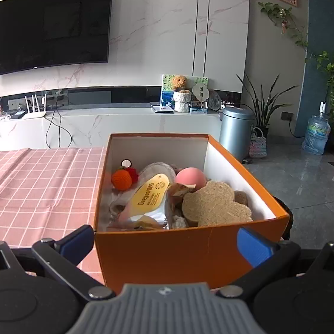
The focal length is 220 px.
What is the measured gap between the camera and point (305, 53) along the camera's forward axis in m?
1.818

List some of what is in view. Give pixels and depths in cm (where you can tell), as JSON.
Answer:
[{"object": "pink ball", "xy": [189, 176], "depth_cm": 35.3}, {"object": "yellow label", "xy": [150, 197], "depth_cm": 29.2}, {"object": "orange box", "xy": [170, 254], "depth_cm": 21.0}, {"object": "tan bear-shaped sponge", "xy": [215, 204], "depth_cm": 29.3}, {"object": "metal bin", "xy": [236, 131], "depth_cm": 155.5}, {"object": "water bottle", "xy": [316, 134]}]

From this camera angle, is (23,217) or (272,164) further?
(272,164)

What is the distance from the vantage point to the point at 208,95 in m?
1.802

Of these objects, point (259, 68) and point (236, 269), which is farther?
point (259, 68)

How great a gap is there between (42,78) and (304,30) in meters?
2.581

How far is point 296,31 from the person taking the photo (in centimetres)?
170.2

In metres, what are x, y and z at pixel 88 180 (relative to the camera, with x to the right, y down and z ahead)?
(-0.182, 0.030, 0.497)

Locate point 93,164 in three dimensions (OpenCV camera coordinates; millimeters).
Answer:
(-197, -7, 572)

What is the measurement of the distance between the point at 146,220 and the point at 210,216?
0.280ft

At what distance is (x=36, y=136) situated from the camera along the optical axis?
150.9 centimetres

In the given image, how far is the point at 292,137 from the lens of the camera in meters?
2.242

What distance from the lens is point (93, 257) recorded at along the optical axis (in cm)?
29.6

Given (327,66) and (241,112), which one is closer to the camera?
(241,112)

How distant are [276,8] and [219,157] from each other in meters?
2.158

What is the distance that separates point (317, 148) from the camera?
6.678 feet

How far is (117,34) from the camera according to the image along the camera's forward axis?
152.9 cm

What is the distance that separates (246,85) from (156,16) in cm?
101.9
